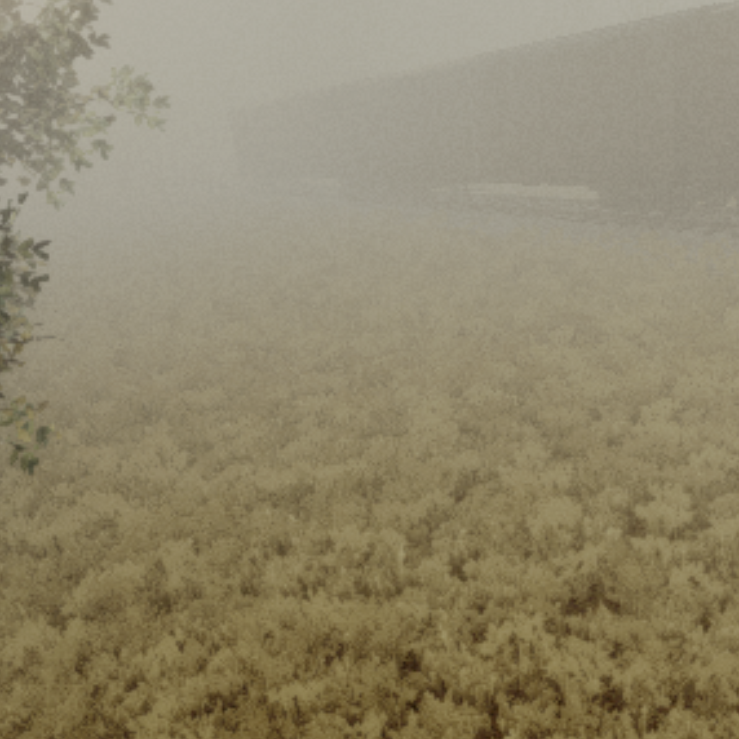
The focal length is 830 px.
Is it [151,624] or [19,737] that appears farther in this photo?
[151,624]

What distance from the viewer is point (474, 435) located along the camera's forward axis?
12.1m

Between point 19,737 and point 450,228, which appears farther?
point 450,228

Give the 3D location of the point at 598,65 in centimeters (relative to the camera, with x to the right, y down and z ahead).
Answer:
(601, -776, 2273)

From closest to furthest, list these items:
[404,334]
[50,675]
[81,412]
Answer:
[50,675], [81,412], [404,334]

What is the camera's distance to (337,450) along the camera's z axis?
12.0 m

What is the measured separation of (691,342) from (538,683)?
852 cm

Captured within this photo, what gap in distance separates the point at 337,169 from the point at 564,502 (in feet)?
110

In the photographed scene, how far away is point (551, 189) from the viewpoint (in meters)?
32.9

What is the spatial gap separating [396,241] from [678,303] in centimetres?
1308

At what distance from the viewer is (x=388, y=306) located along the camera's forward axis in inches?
822

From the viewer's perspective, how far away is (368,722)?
6.25 m

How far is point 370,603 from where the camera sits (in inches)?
302

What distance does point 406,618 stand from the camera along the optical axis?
25.3ft

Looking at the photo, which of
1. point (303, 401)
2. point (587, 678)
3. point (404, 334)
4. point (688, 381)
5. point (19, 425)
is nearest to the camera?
point (587, 678)

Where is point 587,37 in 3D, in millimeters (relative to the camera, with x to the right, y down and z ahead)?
(5800, -8585, 23096)

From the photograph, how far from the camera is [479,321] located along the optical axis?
17302 mm

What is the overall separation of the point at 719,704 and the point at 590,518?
303cm

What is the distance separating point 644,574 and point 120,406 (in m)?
9.93

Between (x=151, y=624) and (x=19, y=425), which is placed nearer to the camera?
(x=151, y=624)

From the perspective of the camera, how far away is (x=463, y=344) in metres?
15.1

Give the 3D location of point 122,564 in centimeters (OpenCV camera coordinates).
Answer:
(-282, 226, 936)
